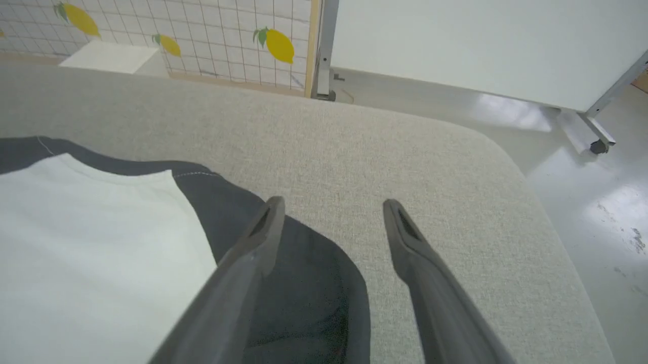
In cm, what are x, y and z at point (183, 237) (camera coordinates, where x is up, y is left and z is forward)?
(-4.0, 10.0, 17.6)

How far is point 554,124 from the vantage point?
100.5 centimetres

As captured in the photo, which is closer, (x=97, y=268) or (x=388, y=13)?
(x=97, y=268)

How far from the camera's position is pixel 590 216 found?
713 millimetres

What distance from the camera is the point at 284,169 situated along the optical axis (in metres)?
0.23

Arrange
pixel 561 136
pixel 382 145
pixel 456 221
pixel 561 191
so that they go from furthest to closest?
pixel 561 136
pixel 561 191
pixel 382 145
pixel 456 221

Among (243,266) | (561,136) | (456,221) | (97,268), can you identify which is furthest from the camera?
(561,136)

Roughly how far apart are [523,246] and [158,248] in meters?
0.30

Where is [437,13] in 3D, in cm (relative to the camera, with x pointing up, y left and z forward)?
(52.0, -34.9, 75.8)

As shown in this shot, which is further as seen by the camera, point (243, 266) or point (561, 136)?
point (561, 136)

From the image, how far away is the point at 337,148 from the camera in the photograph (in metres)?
0.27

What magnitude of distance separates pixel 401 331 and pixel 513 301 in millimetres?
98

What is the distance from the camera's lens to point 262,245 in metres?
0.08

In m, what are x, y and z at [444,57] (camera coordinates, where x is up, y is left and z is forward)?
(0.434, -0.417, 0.864)

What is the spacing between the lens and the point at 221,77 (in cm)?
81.4

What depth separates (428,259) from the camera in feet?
0.25

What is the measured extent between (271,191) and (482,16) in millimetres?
918

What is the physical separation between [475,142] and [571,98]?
3.308ft

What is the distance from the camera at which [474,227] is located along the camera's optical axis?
8.93 inches

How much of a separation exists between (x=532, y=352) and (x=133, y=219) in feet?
0.98

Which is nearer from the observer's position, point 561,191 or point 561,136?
point 561,191

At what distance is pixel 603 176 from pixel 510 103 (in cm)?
43.0

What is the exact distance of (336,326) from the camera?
0.521 feet
